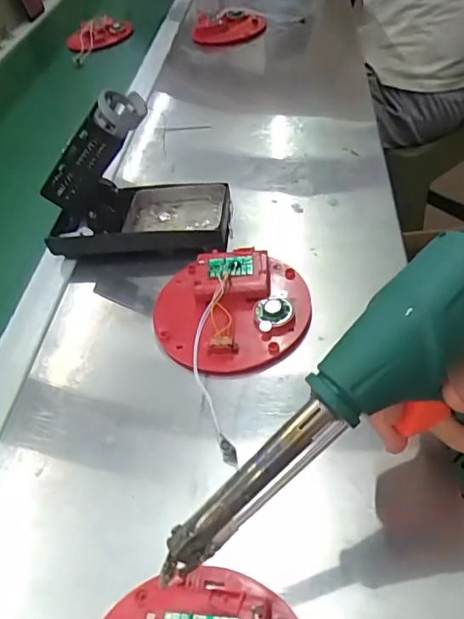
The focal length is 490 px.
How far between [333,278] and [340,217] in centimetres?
7.5

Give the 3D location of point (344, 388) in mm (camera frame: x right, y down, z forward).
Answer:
(42, 30, 185)

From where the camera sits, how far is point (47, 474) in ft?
1.055

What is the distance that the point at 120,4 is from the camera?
4.180 feet

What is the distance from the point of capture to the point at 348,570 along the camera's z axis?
0.361m

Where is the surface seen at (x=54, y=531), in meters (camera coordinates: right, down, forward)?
(-0.106, 0.133, 0.295)

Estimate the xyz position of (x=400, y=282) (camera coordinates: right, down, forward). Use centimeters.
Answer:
(6.7, -1.1, 19.5)

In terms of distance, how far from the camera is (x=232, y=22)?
2.895 ft

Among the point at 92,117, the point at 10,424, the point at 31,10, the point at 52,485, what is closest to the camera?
the point at 52,485

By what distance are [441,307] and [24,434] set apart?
11.25 inches

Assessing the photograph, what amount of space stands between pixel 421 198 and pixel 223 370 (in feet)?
3.196

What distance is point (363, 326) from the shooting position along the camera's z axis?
0.195m

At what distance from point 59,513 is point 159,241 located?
9.44 inches

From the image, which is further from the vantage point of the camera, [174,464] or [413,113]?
[413,113]

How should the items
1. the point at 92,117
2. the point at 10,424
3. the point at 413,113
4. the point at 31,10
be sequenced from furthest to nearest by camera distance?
the point at 31,10, the point at 413,113, the point at 92,117, the point at 10,424

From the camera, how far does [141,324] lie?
55.8cm

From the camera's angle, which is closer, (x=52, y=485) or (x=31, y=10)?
(x=52, y=485)

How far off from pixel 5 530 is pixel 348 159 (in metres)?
1.078

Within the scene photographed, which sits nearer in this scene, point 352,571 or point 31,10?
point 352,571

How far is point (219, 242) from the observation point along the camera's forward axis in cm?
44.2

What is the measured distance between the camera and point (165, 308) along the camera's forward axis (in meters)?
0.394

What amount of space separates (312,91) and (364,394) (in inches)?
36.18

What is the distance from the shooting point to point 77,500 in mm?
305
